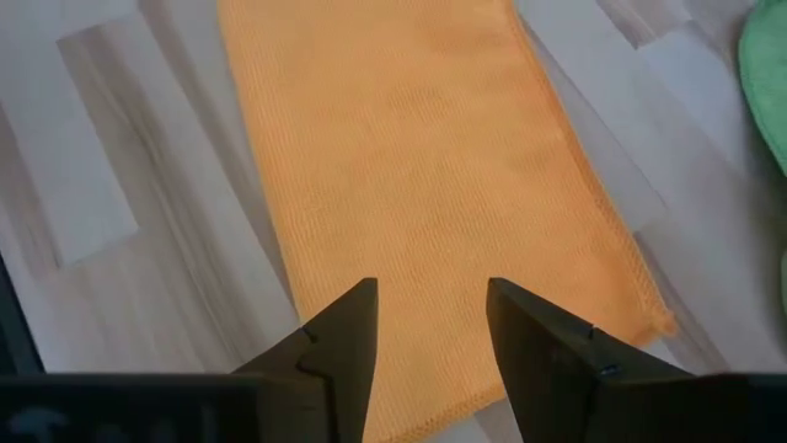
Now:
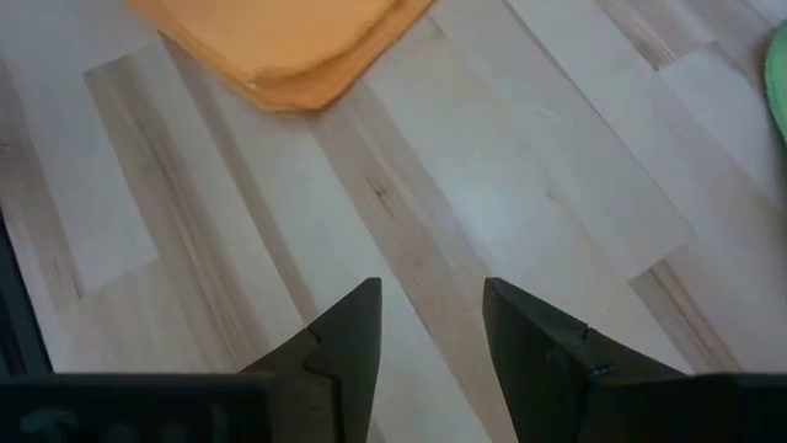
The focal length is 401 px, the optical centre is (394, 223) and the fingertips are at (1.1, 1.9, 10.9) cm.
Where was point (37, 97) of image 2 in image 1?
[7, 65]
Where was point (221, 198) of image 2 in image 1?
[203, 169]
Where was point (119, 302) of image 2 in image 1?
[100, 275]
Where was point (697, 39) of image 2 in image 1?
[676, 18]
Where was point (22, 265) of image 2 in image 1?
out of view
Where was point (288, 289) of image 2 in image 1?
[271, 261]
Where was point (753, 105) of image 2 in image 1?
[727, 84]
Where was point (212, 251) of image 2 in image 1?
[194, 224]
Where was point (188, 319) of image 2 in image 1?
[172, 292]
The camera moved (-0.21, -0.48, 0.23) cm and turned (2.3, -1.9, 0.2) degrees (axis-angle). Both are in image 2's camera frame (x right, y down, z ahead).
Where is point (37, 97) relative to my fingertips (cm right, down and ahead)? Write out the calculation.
In image 1: (7, 65)
Lens distortion: small
Without the rotation = (7, 65) rotated by (-2.3, 1.9, -0.2) degrees = (37, 89)
Shift in y = 89 - 97 = -8 px, too small to triangulate
Depth by eye ≈ 20.1 cm
Right of the camera ≈ -18.1 cm
Down from the camera ≈ -6.4 cm
Offset = (right, down, depth) - fingertips = (-18.1, -6.4, 20.1) - (1.1, 1.9, 10.9) = (-19.2, -8.3, 9.2) cm
Between the fingers? no
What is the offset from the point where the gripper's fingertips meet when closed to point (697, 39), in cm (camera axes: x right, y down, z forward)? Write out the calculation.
In image 1: (676, 18)
Lens distortion: small
Without the rotation = (676, 18) rotated by (-2.3, 1.9, -0.2) degrees = (690, 32)
Shift in x = 690 - 697 = -7 px, too small to triangulate
Depth by eye ≈ 21.9 cm
Right of the camera ≈ 16.8 cm
Down from the camera ≈ -10.1 cm
Offset = (right, down, depth) - fingertips = (16.8, -10.1, 21.9) - (1.1, 1.9, 10.9) = (15.7, -12.0, 11.0) cm
Between the fingers? no
